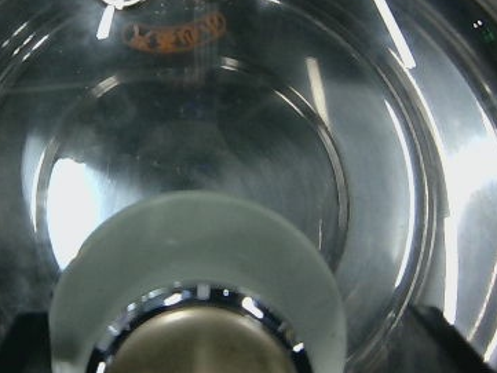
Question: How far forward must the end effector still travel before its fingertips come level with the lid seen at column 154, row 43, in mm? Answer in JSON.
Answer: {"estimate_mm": 101}

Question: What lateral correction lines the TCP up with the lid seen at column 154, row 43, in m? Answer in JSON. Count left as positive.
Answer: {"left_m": 0.020}

